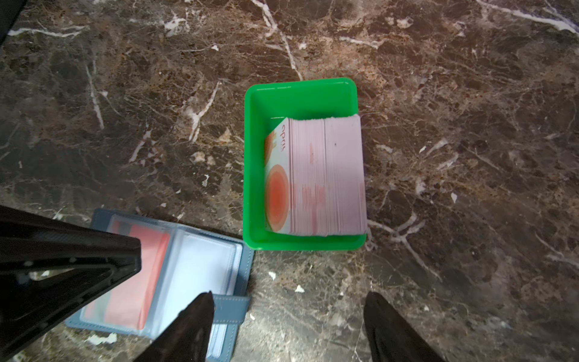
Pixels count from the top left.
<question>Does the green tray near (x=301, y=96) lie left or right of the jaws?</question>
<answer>right</answer>
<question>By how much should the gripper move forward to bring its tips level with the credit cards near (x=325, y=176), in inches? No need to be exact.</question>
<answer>3</answer>
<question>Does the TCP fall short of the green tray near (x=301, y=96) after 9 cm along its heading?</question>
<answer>yes</answer>
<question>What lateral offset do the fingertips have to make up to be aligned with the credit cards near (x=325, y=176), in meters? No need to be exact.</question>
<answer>right: 0.03</answer>
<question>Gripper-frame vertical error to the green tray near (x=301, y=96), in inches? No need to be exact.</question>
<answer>up: 3</answer>
